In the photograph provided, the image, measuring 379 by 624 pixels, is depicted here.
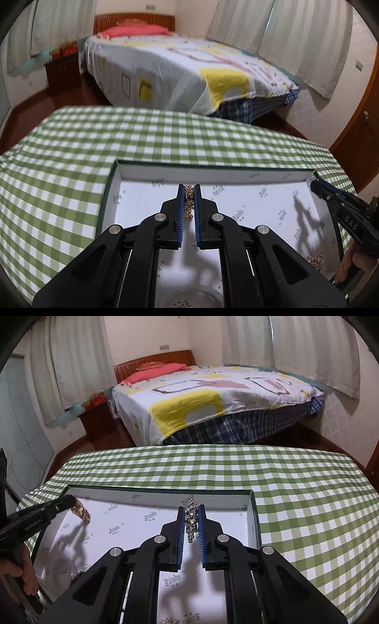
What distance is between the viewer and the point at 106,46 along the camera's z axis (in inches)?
26.31

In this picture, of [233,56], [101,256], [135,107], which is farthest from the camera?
[233,56]

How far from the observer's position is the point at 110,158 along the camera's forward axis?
19.5cm

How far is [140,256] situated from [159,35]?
2031 mm

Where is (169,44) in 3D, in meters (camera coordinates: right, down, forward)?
(-0.101, -0.548, 0.587)

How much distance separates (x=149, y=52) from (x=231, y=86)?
11.23 inches

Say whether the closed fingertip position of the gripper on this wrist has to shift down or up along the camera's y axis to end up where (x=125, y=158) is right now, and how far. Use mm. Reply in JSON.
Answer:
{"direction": "up", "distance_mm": 26}

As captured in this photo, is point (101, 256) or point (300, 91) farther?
point (300, 91)

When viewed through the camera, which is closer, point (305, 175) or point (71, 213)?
point (71, 213)

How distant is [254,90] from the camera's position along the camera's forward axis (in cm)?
48.2

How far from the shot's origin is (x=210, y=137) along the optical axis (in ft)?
0.92

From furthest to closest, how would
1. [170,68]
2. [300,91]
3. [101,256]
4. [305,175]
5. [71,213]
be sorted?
1. [300,91]
2. [170,68]
3. [305,175]
4. [71,213]
5. [101,256]

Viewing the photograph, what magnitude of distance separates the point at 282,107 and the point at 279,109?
0.165 feet

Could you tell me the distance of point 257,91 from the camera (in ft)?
1.67

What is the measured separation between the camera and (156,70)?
0.38 meters

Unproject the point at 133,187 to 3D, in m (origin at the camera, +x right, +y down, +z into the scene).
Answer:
(-0.066, 0.041, 0.161)

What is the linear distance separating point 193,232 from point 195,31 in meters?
2.45

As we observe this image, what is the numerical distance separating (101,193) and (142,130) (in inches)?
5.62

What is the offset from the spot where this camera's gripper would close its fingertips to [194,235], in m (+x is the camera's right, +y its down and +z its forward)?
(0.005, 0.053, 0.007)

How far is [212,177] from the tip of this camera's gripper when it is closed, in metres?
0.05

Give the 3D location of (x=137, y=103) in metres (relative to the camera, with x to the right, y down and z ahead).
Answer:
(-0.208, -0.196, 0.529)

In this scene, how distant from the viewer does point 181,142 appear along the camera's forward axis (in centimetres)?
25.5

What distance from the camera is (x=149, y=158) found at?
0.715 ft

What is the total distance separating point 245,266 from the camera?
40mm

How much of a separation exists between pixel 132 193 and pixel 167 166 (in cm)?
5.4

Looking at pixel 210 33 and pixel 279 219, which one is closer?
pixel 279 219

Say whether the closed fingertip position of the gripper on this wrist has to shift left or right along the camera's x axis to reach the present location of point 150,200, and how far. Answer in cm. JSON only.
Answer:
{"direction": "left", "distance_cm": 4.4}
